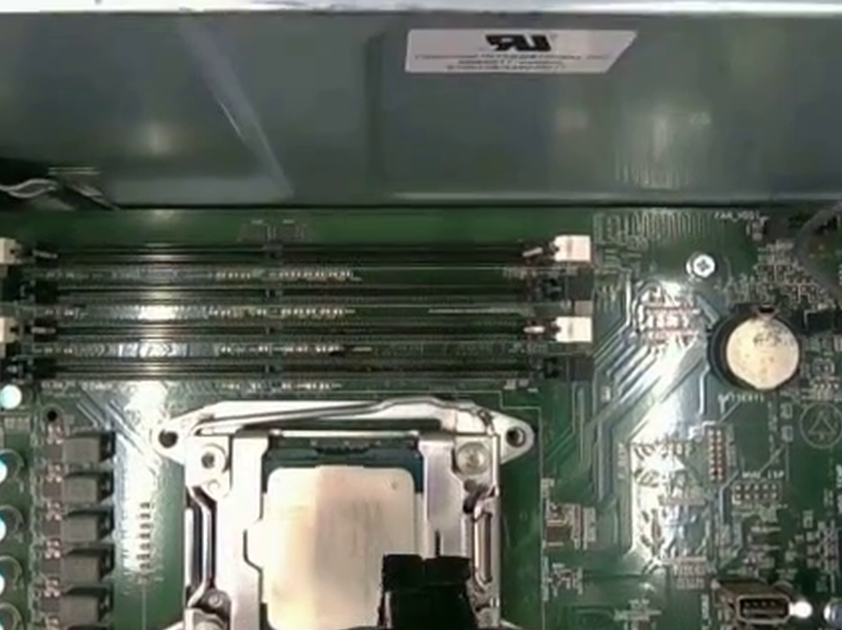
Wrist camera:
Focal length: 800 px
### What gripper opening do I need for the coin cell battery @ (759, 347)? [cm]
2.4 cm.

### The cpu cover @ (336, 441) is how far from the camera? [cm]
21.1 cm.

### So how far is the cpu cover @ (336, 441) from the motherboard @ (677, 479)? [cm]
9.3 cm.

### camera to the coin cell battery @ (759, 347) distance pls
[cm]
21.1 cm.

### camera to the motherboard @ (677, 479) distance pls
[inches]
8.4 in.

